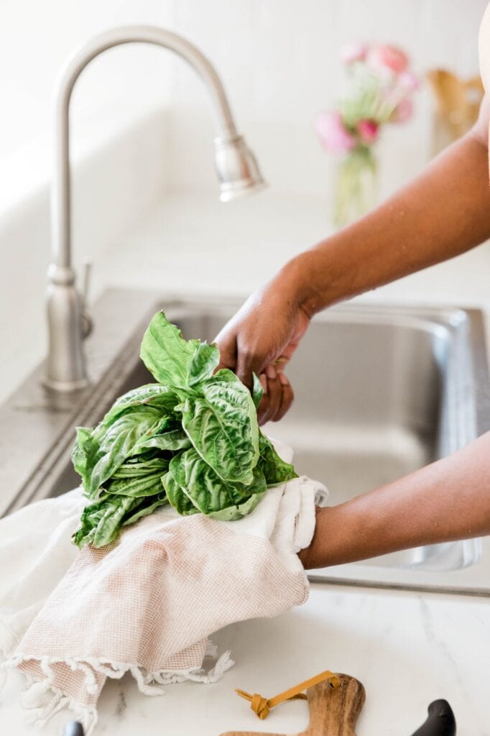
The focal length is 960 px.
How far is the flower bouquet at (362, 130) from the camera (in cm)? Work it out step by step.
Edges: (402, 48), (334, 223)
True span ≈ 38.4 cm
Span in the image = √((402 - 334)² + (223 - 48)²) = 188 px
Distance from the camera = focal length × true span / span in the image = 960 × 38.4 / 188 = 196.1 cm
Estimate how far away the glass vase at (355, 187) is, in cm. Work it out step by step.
Edges: (354, 149), (354, 220)
True span ≈ 14.8 cm
Span in the image = 220 - 149 = 71 px
Distance from the camera = focal length × true span / span in the image = 960 × 14.8 / 71 = 200.1 cm
